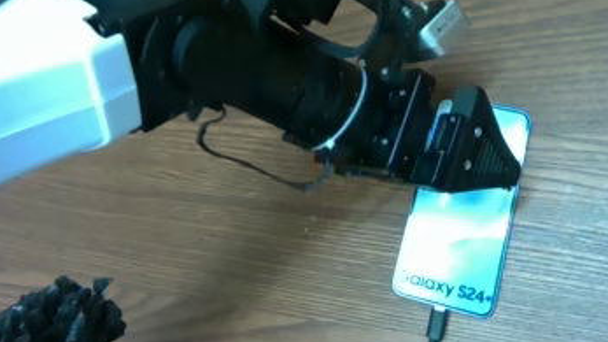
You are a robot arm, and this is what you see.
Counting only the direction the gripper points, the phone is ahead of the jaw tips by 28.9 centimeters.
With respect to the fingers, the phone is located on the right.
